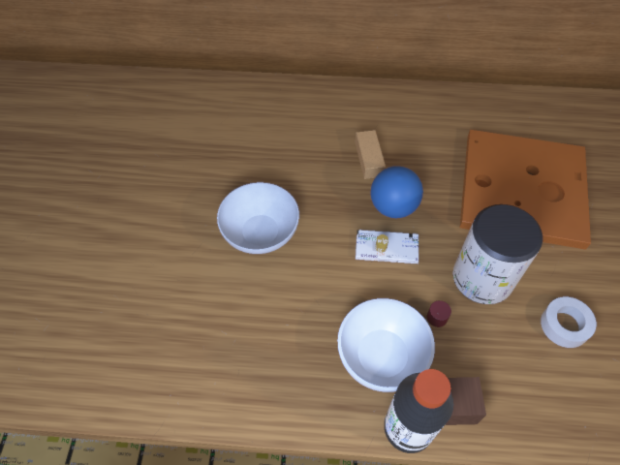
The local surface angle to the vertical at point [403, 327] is 47°.
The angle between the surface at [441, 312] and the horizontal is 0°.
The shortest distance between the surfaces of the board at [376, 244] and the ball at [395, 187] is 0.019 metres.
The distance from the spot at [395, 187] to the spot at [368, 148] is 0.107 metres.
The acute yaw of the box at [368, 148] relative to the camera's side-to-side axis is 82°.
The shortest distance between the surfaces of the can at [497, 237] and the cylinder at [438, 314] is 0.032 metres.
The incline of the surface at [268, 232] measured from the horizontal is 0°.
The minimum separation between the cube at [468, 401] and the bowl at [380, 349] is 0.016 metres.
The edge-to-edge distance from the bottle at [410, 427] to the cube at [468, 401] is 0.007 metres.
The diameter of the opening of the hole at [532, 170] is 0.017 metres.
